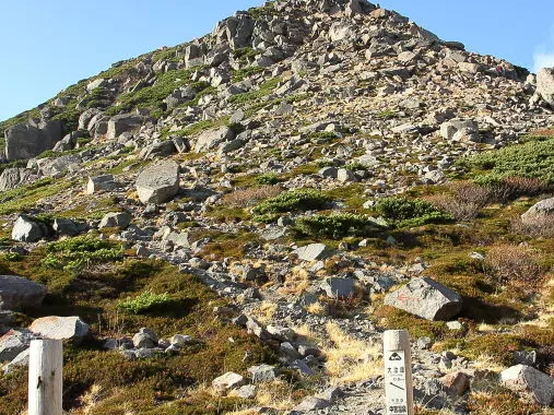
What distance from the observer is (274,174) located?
31255mm

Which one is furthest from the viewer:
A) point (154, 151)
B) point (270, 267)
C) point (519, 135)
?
point (154, 151)

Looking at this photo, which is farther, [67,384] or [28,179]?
[28,179]

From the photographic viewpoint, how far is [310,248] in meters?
20.7

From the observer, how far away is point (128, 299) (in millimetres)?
17689

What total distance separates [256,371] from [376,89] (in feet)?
108

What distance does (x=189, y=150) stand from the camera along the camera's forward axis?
41511 millimetres

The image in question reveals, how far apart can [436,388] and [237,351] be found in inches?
176

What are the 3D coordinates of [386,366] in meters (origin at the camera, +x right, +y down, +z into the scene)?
(1.34, 1.93, 8.41)

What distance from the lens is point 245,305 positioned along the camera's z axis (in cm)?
1737

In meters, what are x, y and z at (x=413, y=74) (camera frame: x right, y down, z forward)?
(9.27, -9.01, 46.20)

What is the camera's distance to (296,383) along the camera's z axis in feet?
43.2

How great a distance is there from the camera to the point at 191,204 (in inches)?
1108

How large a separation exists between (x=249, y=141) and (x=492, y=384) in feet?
91.9

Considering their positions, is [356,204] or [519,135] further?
[519,135]

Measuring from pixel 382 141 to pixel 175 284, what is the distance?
18.7m

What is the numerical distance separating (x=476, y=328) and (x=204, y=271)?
8032mm

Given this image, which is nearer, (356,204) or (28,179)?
(356,204)

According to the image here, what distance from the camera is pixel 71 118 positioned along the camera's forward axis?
62040mm

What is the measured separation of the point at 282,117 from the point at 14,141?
90.0 feet

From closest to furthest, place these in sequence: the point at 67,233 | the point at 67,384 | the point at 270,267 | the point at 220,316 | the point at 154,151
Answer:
1. the point at 67,384
2. the point at 220,316
3. the point at 270,267
4. the point at 67,233
5. the point at 154,151

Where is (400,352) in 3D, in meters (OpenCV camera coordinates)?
(1.49, 1.74, 8.27)

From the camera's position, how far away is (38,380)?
6.68 meters
